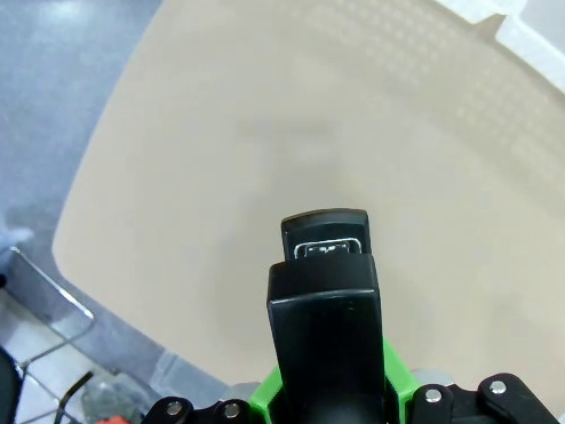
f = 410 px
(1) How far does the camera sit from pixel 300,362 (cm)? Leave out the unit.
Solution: 11.3
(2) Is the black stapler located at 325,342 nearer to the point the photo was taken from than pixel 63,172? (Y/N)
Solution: Y
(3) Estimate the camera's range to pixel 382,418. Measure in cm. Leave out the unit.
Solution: 11.6
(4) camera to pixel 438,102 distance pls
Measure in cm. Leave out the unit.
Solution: 33.8
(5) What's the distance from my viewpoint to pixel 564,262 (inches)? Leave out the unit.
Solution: 13.4
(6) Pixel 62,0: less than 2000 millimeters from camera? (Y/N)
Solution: Y
